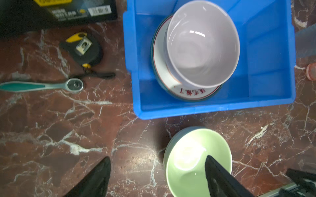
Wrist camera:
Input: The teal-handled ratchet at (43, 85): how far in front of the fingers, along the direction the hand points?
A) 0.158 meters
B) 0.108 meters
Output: A
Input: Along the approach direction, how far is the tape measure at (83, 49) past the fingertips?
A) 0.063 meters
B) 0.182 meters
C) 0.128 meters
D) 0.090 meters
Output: B
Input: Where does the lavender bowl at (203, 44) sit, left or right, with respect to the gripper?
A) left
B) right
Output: B
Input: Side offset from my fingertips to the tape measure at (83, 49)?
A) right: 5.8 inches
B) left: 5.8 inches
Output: B
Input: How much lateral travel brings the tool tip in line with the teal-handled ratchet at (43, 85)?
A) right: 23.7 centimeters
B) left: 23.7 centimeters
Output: B
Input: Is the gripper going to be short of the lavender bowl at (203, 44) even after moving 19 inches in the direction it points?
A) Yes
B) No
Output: B
